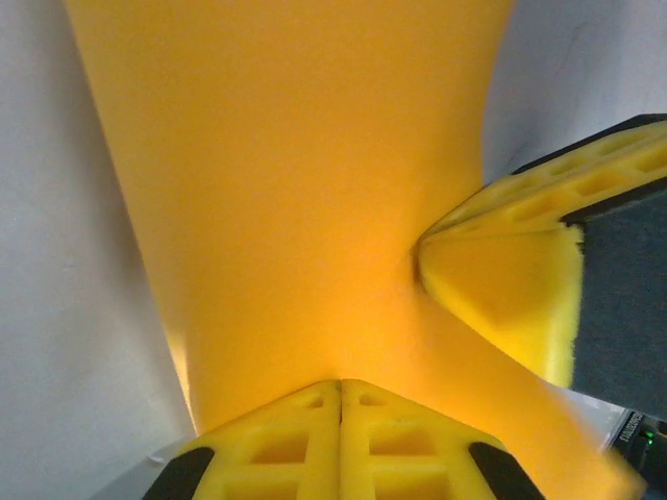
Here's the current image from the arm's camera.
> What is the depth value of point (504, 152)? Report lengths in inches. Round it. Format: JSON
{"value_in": 5}
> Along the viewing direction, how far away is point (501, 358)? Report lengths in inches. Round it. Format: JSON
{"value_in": 6}
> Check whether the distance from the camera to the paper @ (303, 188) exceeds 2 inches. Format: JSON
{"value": true}
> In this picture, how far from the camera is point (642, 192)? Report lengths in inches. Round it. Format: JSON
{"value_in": 3}
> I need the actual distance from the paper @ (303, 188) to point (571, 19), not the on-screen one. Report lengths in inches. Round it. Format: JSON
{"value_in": 5}
